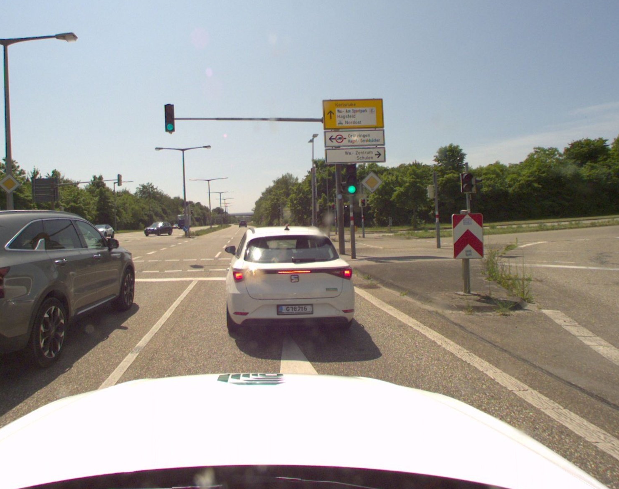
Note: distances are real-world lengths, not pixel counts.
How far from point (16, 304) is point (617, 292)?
32.0 feet

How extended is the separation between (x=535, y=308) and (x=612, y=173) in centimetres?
7074

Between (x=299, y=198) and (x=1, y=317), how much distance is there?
61.9 metres

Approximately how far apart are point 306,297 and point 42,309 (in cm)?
287

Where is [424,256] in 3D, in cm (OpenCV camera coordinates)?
(405, 39, 1587)

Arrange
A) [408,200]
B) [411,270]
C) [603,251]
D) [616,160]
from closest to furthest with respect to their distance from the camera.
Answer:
[411,270] < [603,251] < [408,200] < [616,160]

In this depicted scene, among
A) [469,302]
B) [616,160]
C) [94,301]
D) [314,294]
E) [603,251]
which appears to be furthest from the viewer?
[616,160]

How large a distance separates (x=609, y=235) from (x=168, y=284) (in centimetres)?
2567

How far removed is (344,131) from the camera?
17.2 m

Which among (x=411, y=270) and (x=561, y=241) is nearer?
(x=411, y=270)

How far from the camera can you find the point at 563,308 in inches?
273

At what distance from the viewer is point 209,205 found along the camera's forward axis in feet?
223

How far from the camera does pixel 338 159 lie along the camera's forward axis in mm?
17188

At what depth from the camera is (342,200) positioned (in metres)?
49.7

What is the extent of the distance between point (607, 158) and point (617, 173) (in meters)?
4.71

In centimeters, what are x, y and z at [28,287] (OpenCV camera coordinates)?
(-273, 42, 354)

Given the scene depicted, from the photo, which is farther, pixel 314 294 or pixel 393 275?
pixel 393 275

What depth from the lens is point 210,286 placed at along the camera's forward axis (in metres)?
9.25

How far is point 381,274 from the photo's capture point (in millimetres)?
10345

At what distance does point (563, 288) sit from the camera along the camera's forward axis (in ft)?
29.1

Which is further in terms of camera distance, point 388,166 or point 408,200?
point 388,166

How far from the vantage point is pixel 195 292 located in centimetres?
847

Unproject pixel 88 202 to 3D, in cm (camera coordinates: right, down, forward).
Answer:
(-3804, -707, 6356)
